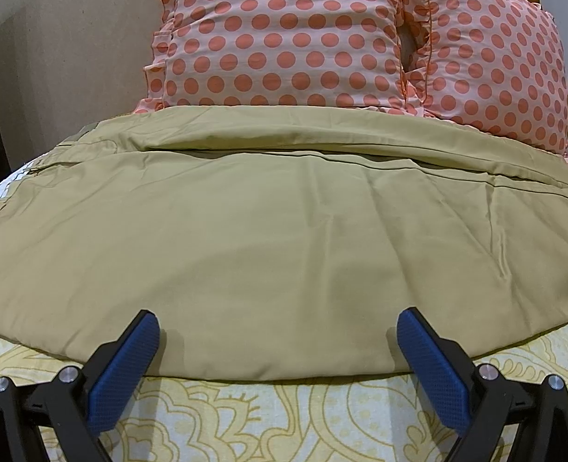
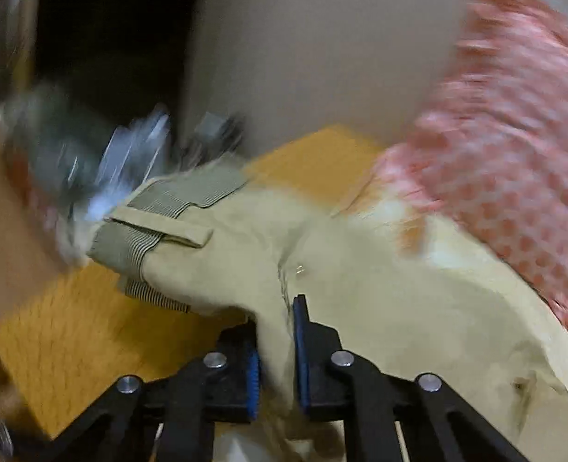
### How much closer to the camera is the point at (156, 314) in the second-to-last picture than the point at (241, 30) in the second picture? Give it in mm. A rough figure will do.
375 mm

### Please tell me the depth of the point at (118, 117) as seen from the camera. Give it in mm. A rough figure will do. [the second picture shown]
459 mm

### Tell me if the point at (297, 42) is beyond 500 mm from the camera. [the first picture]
no

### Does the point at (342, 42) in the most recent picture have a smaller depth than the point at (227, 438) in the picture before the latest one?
no

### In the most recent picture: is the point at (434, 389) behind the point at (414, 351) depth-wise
no

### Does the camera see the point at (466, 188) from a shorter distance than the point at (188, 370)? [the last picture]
no

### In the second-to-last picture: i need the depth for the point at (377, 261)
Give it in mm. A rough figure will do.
137 mm

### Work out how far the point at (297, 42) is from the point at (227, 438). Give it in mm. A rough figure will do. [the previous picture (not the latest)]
439 mm

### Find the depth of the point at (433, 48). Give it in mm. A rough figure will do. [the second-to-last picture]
373 mm

